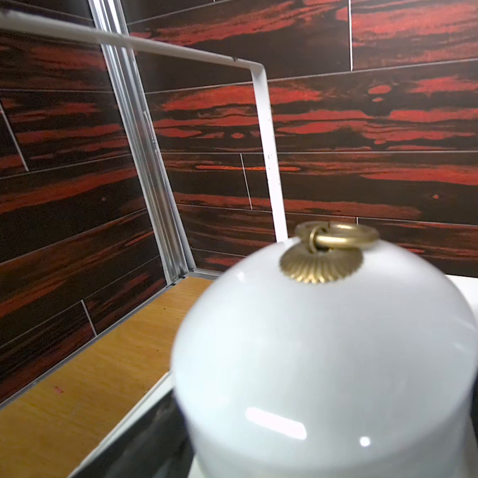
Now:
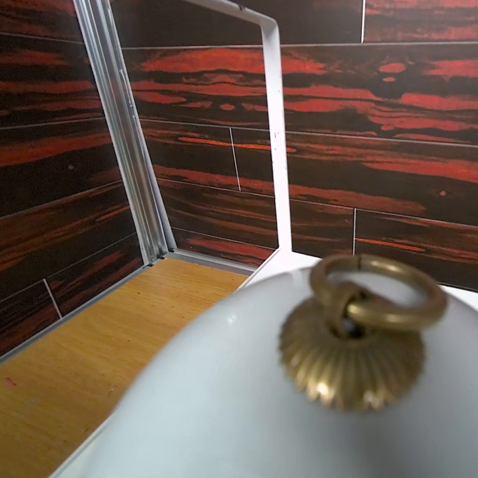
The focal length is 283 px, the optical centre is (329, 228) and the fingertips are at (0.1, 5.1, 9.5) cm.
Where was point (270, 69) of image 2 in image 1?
[260, 102]
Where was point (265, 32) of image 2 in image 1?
[255, 74]
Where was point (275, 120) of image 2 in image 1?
[268, 143]
